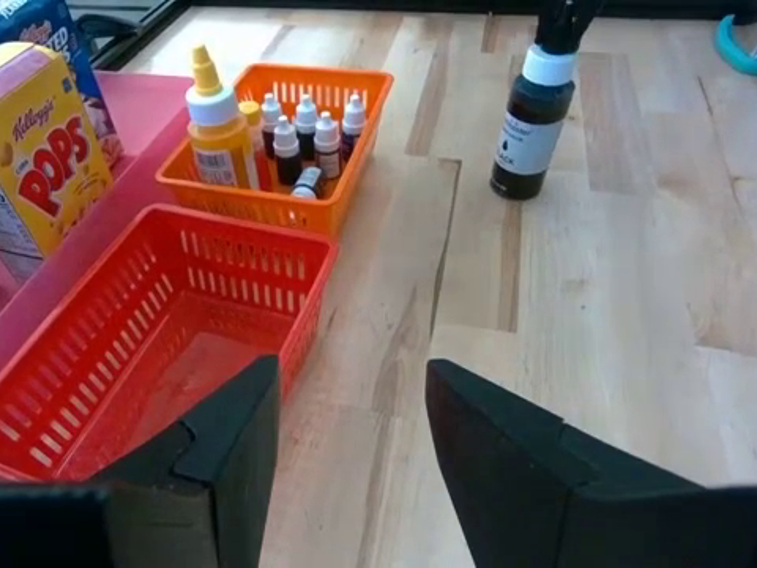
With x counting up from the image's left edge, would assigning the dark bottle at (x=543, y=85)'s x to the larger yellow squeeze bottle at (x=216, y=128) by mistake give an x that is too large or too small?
Too large.
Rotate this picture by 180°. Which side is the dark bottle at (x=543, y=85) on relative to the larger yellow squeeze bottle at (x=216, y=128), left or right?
Left.
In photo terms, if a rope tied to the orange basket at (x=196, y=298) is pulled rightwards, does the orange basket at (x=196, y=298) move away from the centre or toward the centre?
Toward the centre.
